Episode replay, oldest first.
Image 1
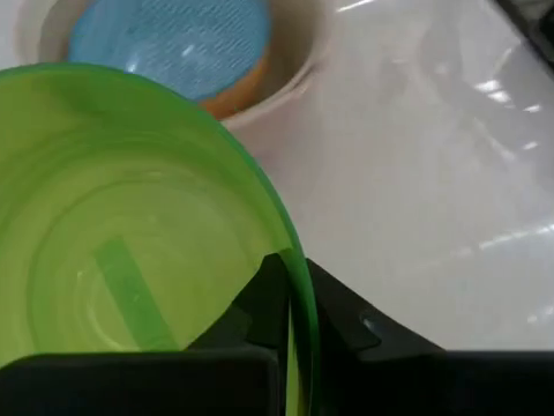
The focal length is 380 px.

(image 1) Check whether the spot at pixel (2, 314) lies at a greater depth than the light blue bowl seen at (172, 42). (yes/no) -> No
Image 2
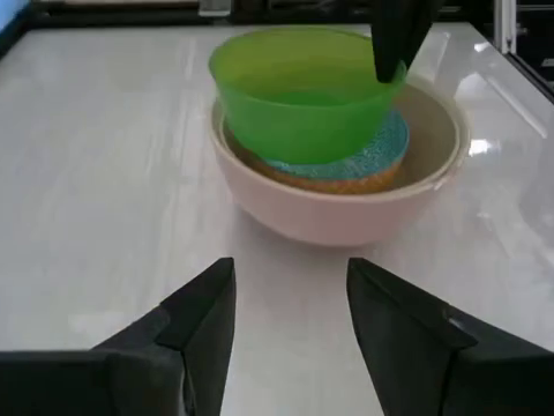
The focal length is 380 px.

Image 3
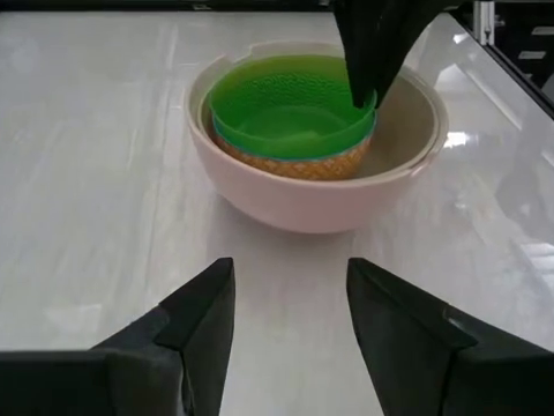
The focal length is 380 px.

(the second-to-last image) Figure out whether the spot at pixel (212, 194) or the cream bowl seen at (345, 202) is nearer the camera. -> The cream bowl seen at (345, 202)
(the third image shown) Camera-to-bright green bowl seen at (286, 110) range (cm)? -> 31.9 centimeters
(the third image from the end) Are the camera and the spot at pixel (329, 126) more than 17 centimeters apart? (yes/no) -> Yes
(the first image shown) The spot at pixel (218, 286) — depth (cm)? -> 13.9 centimeters
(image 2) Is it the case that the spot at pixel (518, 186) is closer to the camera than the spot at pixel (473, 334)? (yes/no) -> No
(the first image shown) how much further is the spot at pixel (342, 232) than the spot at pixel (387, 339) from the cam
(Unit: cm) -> 19.7 centimeters
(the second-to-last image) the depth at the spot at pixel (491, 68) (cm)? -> 58.0 centimeters
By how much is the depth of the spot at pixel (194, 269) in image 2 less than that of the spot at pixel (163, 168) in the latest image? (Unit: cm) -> 6.9 centimeters
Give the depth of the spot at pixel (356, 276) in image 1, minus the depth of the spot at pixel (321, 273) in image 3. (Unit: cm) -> -4.5 centimeters
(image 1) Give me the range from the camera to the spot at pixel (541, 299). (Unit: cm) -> 24.7 centimeters
